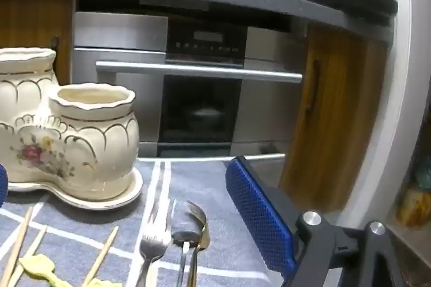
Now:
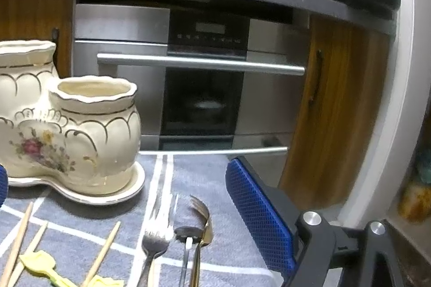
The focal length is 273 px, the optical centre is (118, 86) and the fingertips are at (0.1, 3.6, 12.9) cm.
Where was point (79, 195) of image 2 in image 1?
[78, 200]
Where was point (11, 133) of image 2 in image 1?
[11, 138]
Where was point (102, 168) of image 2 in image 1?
[101, 174]
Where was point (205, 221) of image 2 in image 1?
[202, 226]
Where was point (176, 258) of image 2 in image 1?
[173, 262]
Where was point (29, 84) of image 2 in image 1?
[29, 91]
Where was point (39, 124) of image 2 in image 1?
[39, 130]
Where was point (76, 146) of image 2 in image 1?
[76, 152]
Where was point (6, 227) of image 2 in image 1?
[6, 231]
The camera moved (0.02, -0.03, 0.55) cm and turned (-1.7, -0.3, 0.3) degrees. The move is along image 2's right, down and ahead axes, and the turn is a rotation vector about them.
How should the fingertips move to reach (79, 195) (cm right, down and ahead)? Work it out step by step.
Match in image 1: (78, 200)
Lens distortion: small
With the camera's turn undone = (78, 200) rotated by (1.7, 0.3, -0.3) degrees = (80, 191)
Disparity in y = 191 - 195 = -4 px, too small to triangulate
Estimated depth ≈ 23.8 cm
Right of the camera ≈ -3.6 cm
Down from the camera ≈ 10.1 cm
From the fingertips = (right, down, depth) - fingertips = (-3.6, 10.1, 23.8) - (0.1, 3.6, 12.9) = (-3.7, 6.5, 10.9) cm
Between the fingers? no
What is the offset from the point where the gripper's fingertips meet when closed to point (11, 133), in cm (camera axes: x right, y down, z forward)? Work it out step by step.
Match in image 1: (11, 138)
Lens distortion: small
With the camera's turn undone = (11, 138) rotated by (1.7, 0.3, -0.3) degrees = (13, 130)
Disparity in y = 130 - 133 = -3 px, too small to triangulate
Estimated depth ≈ 23.7 cm
Right of the camera ≈ -9.9 cm
Down from the camera ≈ 4.3 cm
From the fingertips = (right, down, depth) - fingertips = (-9.9, 4.3, 23.7) - (0.1, 3.6, 12.9) = (-10.0, 0.7, 10.8) cm
Between the fingers? no
